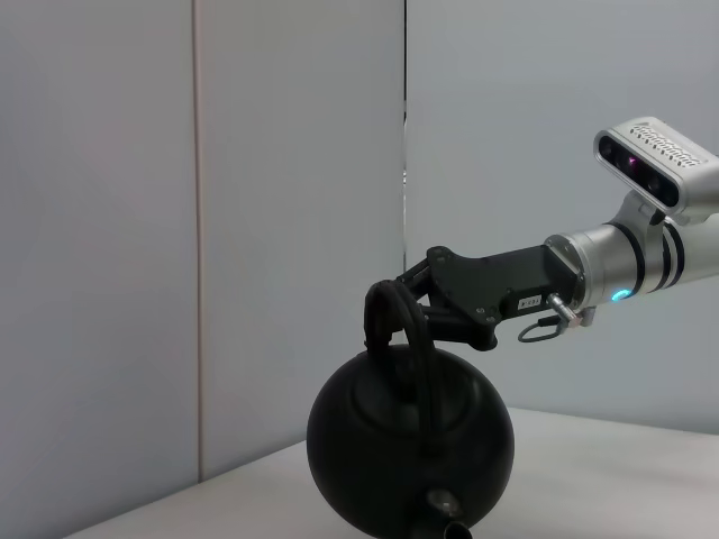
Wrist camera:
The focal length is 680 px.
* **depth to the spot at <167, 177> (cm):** 58.7
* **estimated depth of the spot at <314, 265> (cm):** 77.7
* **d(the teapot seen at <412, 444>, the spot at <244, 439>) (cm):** 36.2
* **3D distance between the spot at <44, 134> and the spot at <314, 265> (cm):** 34.9
